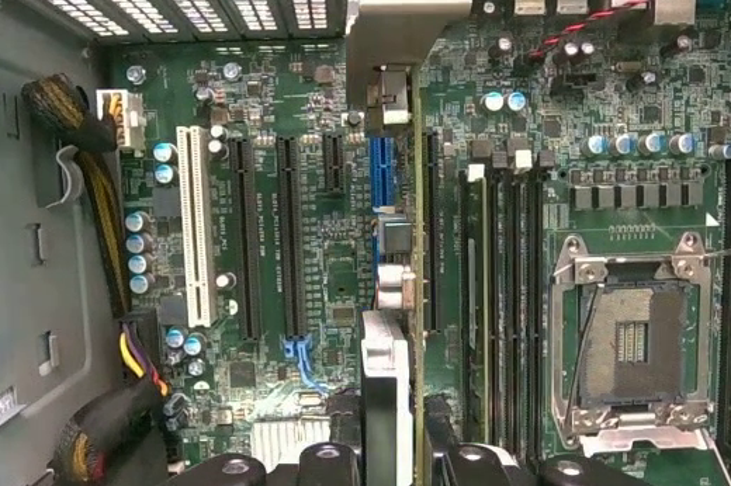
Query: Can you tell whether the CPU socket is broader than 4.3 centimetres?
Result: yes
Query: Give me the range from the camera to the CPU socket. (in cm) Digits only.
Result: 25.6
